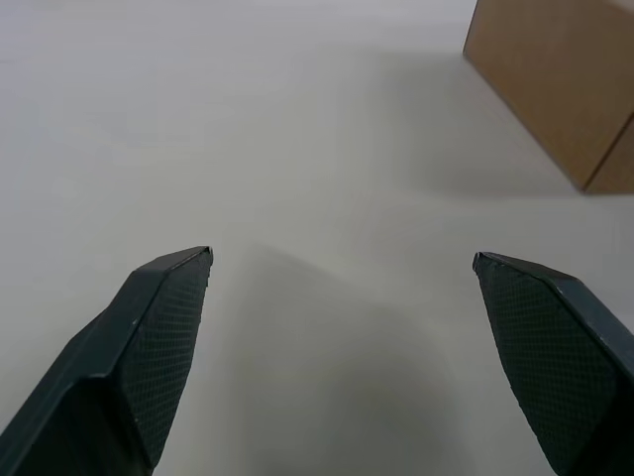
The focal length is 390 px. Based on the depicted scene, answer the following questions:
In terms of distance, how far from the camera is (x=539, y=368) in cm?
7.2

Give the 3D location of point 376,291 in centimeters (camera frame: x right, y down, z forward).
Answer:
(2.0, 1.7, 12.7)

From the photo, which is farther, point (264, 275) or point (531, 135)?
point (531, 135)

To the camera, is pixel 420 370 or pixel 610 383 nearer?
pixel 610 383

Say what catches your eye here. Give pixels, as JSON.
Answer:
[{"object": "box", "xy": [556, 80]}]

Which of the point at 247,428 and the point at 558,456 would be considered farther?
the point at 247,428

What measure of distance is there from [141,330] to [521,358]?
0.071m

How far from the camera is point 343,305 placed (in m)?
0.124

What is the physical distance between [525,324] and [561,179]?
0.132m

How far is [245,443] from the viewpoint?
91 millimetres

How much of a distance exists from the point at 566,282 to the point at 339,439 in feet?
0.203

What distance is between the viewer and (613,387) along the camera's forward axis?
56mm

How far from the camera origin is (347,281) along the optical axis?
0.131 meters

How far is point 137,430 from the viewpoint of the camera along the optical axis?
0.198 ft

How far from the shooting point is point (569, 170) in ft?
0.612

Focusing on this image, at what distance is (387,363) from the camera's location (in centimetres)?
10.8

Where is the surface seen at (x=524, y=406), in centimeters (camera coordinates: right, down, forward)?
(4.1, 3.3, 7.6)

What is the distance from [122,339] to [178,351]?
20 millimetres
